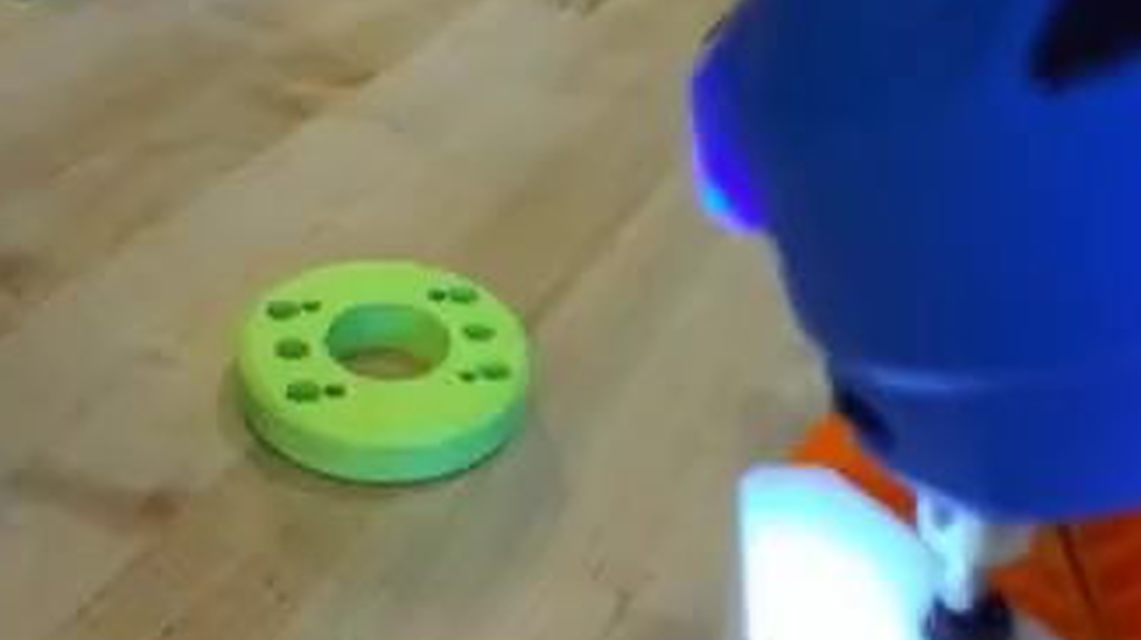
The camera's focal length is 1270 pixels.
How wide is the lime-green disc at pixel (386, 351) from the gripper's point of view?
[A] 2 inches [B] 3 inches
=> [B] 3 inches
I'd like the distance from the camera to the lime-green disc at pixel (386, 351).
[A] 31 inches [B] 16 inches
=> [B] 16 inches
